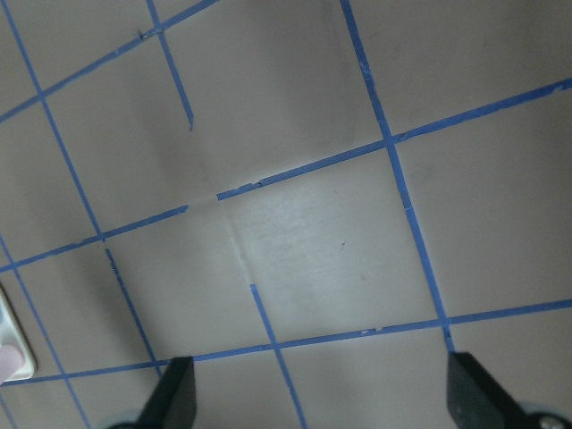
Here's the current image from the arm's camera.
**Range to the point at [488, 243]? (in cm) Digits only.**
49

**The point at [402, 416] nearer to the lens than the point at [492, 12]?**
no

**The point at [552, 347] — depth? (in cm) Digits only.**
49

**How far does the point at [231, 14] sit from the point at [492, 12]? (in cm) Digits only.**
30

